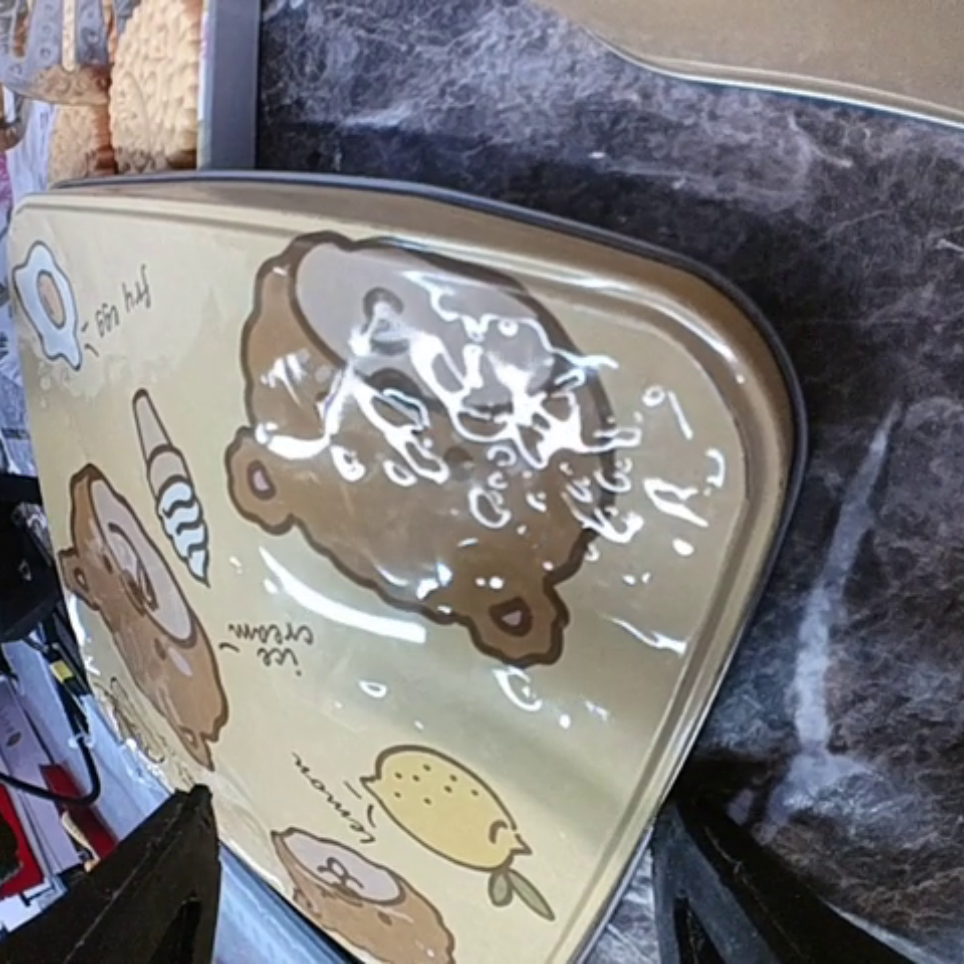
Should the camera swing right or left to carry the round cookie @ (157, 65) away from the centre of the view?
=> right
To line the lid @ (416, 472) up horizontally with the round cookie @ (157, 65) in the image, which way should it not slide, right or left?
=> right
